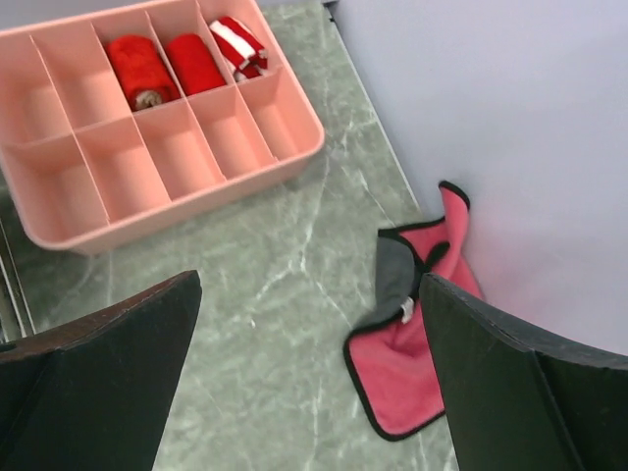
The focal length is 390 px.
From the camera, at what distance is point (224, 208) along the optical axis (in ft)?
1.553

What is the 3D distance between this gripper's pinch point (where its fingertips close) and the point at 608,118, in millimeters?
306

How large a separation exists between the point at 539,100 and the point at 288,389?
39.1 cm

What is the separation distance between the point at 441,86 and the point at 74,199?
1.471ft

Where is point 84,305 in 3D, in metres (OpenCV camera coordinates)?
(-0.254, 0.078, 0.411)

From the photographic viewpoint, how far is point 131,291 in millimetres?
425

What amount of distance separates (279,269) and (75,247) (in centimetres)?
21.3

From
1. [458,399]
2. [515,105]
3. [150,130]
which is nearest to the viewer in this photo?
[458,399]

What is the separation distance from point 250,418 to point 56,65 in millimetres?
453

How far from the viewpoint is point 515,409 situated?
0.076m

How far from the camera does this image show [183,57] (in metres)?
0.453

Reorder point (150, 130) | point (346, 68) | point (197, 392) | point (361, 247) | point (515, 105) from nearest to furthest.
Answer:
point (515, 105)
point (197, 392)
point (150, 130)
point (361, 247)
point (346, 68)

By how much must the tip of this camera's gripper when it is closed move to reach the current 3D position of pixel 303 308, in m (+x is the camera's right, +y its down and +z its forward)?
(-0.016, 0.071, 0.312)

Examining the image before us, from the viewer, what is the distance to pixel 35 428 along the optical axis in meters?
0.066

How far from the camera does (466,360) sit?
10.2 centimetres

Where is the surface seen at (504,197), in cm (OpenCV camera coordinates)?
(20.5, -4.0, 43.0)

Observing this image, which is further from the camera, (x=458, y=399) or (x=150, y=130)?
(x=150, y=130)

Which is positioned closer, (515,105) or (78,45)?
(515,105)

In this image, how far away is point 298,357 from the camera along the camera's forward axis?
0.445 metres

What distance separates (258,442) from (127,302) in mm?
367

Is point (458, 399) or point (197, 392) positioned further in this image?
point (197, 392)

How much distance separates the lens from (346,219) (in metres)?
0.506

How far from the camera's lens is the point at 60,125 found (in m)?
0.452

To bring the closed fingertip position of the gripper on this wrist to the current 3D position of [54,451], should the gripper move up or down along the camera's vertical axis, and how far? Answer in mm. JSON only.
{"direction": "down", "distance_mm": 23}

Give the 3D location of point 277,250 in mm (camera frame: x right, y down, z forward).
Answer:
(-54, 21, 473)

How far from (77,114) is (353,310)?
408mm

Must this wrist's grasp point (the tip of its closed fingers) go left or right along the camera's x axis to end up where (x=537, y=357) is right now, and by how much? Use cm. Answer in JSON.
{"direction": "right", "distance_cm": 4.5}
